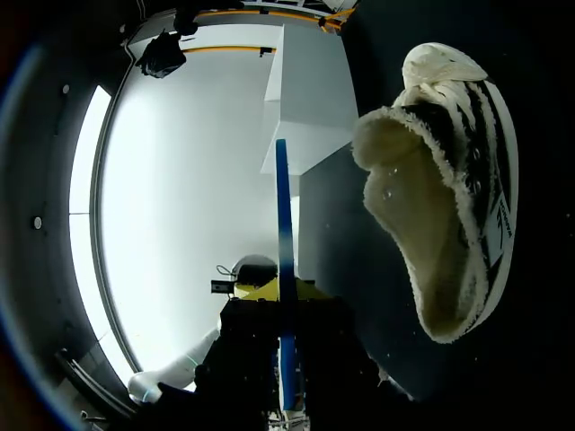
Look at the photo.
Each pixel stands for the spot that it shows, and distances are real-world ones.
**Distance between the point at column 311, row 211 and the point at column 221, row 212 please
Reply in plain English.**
The distance separating the point at column 311, row 211 and the point at column 221, row 212 is roughly 1.03 m.

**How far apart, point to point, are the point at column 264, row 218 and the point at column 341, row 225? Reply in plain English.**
A string stretched from the point at column 264, row 218 to the point at column 341, row 225 would measure 1.15 m.

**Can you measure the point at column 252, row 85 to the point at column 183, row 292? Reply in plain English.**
A straight line from the point at column 252, row 85 to the point at column 183, row 292 would be 1.89 m long.

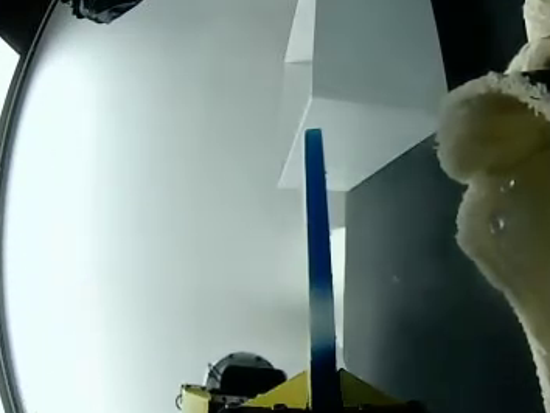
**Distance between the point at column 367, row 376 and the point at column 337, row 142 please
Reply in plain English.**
The distance separating the point at column 367, row 376 and the point at column 337, row 142 is roughly 0.38 m.

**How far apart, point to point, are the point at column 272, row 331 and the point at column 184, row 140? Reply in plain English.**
A string stretched from the point at column 272, row 331 to the point at column 184, row 140 would measure 0.98 m.

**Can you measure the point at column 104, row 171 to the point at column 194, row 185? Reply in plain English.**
A straight line from the point at column 104, row 171 to the point at column 194, row 185 would be 0.49 m long.

